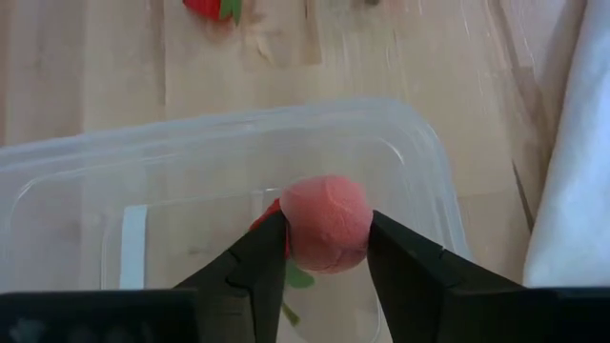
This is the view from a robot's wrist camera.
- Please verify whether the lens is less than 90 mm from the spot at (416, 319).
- Yes.
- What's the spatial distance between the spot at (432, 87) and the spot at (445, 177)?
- 51 mm.
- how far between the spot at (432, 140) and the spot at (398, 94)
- 31 mm.
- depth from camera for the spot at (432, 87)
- 170 mm.
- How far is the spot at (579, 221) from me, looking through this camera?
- 143 mm.
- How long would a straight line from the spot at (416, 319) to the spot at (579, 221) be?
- 125 mm.
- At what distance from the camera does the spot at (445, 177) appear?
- 160 mm.
